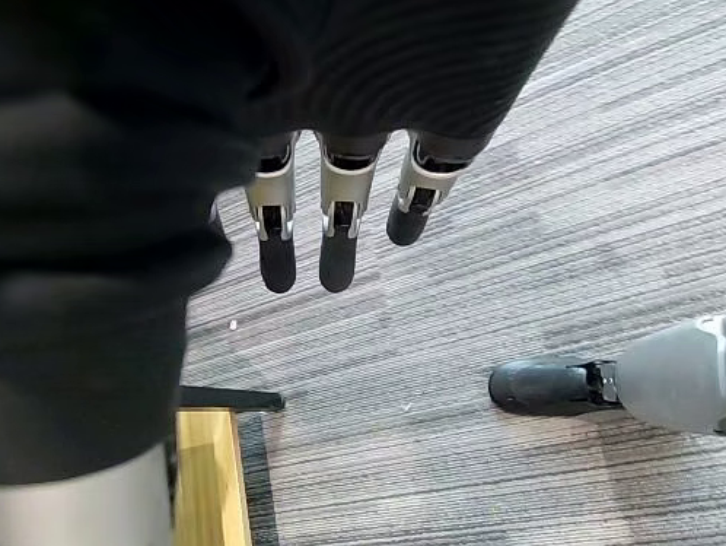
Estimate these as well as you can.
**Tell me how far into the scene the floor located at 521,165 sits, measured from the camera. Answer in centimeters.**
61.7

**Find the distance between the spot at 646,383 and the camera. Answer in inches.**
14.3

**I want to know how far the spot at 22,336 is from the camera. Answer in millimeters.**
41

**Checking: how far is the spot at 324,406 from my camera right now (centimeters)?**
60.9

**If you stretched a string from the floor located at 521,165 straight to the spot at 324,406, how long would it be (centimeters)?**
42.0

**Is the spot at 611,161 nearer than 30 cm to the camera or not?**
No.

